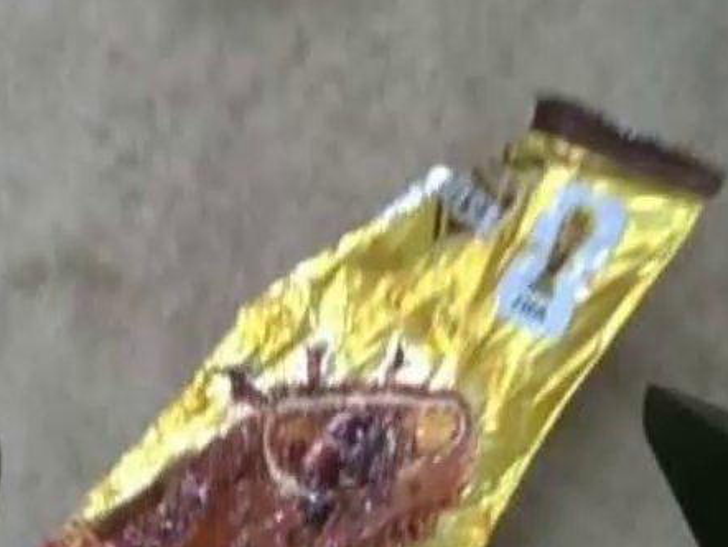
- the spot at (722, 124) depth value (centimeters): 23
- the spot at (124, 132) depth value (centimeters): 24
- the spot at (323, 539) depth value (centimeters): 18
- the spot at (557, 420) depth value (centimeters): 19
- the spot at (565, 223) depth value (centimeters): 20
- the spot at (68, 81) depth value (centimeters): 25
